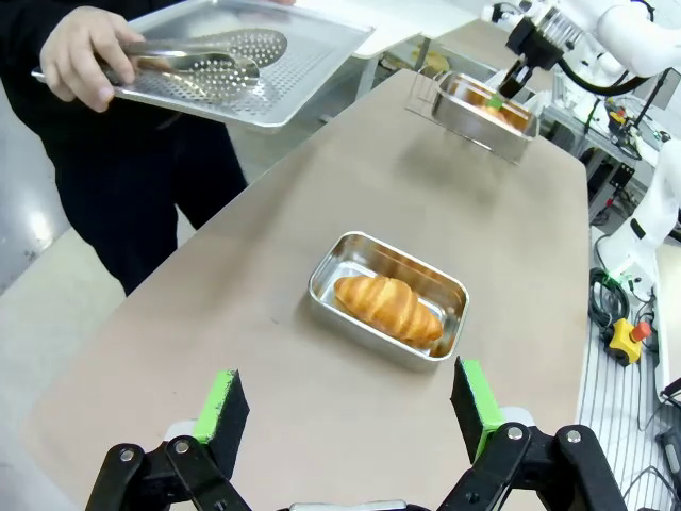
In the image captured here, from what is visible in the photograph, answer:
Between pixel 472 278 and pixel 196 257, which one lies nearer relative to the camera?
pixel 196 257

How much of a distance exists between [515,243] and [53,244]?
1.793 m

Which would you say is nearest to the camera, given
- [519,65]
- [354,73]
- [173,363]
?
[173,363]

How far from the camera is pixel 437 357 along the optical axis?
0.430m

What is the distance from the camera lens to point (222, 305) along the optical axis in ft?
1.494

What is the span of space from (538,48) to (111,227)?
762 millimetres

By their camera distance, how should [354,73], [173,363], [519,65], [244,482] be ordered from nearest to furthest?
1. [244,482]
2. [173,363]
3. [519,65]
4. [354,73]

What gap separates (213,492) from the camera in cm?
8.4

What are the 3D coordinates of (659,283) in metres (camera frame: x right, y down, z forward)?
(0.893, 0.063, 0.818)

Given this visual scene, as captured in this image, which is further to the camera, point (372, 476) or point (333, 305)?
point (333, 305)

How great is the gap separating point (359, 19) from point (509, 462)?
5.103ft

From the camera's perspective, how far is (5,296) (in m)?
1.213

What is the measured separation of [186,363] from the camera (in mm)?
400

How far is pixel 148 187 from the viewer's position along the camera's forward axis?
58.5cm

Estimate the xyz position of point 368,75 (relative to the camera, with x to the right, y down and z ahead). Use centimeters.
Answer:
(10.9, -70.5, 134.9)

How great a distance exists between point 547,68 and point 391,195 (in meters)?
0.351

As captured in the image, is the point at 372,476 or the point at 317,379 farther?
the point at 317,379

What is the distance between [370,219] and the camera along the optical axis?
59.7cm

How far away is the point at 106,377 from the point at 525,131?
2.435 ft

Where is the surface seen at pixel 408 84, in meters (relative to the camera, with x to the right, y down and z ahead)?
(0.182, -0.471, 0.949)

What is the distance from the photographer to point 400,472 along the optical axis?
0.371m

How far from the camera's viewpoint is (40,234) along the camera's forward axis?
4.771 ft

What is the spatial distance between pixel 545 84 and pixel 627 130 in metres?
0.648
